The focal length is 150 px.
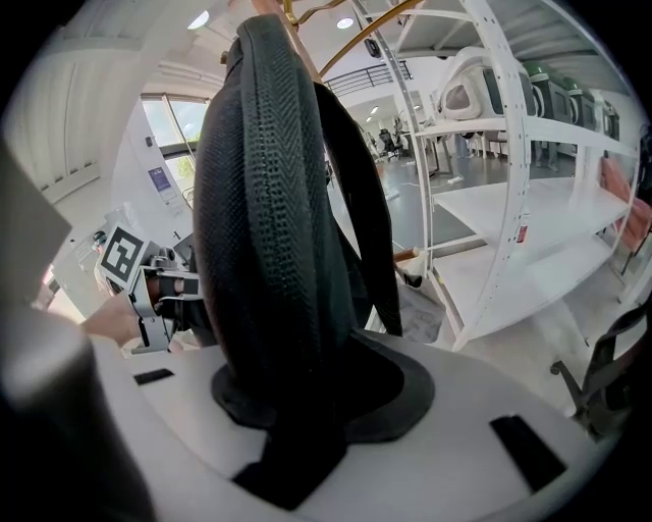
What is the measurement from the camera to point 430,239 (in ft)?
2.91

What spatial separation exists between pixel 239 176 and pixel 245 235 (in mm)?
22

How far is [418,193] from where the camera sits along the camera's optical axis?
1.76 metres

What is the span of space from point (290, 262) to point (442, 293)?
1138 mm

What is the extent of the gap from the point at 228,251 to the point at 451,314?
3.527 feet

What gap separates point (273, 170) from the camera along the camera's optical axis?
51mm

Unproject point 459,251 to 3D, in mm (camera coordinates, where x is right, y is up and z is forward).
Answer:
(1029, 36, 962)

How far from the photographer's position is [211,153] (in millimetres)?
46

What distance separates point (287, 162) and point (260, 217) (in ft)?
0.08

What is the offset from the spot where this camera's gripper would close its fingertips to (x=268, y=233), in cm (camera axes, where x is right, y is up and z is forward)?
(-1.4, 6.1, -5.2)

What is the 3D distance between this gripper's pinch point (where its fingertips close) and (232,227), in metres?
0.09

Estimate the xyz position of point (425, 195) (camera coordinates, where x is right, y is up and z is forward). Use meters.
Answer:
(0.554, 0.340, 0.739)

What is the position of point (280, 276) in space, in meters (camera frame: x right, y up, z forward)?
(-0.018, -0.008, 0.058)

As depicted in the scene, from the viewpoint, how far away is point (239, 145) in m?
0.05

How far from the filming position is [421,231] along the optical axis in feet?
3.78

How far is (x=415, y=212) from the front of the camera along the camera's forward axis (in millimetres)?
1422

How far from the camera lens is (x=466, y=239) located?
47.2 centimetres

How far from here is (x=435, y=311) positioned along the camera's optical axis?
0.840 ft

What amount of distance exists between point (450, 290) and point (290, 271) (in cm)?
109.9
